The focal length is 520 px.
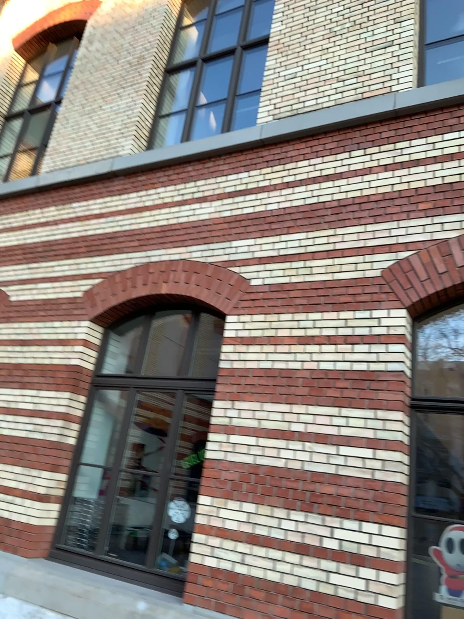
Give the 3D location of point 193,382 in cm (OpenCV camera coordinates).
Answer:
(-35, 74, 479)

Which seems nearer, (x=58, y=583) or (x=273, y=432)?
(x=273, y=432)

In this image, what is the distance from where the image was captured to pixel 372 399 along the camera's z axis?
3797mm

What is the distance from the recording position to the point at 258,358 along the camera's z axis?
4.33m

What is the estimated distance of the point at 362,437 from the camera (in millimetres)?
3721

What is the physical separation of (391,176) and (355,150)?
1.58 feet

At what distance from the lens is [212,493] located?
4074mm

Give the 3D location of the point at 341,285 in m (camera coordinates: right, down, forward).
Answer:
(0.90, -0.15, 4.25)

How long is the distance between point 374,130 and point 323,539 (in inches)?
135

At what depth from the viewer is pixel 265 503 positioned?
385cm

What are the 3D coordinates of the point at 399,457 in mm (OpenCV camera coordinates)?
(1169, 1074, 3594)

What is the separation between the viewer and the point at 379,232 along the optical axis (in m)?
4.24

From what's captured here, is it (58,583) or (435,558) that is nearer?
(435,558)

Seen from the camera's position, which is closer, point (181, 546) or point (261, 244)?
point (181, 546)

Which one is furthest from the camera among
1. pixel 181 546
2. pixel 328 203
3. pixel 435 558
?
pixel 328 203

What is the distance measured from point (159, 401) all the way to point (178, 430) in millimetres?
395

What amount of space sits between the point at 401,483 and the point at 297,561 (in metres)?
0.91

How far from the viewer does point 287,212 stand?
4.78 meters

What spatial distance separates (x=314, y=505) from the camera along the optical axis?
369 centimetres

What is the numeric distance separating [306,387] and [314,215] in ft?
5.13

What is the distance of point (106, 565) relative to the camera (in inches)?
182

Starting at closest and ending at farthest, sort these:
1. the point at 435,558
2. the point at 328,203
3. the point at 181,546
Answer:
1. the point at 435,558
2. the point at 181,546
3. the point at 328,203

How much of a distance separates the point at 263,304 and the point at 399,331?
1170mm
